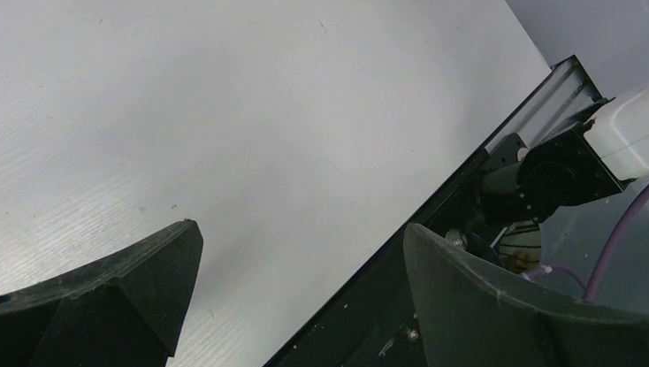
Guess how far the table at (301,228) is from the lens. Answer in a sentence. Answer: The camera is 343 mm from the table at (301,228).
How far does the camera sit from the spot at (341,19)? Tell me briefly. Answer: Looks like 417 mm.
What's the distance to the spot at (171,162) from the camera position? Answer in a sentence. Answer: It's 307 mm away.
Need to know how much deeper the spot at (583,68) is than the spot at (124,320). Tell me briefly. Answer: Approximately 510 mm.
Using depth, how far is the spot at (124,320) from the table at (301,228)? Answer in a sentence. Answer: It comes to 255 mm.
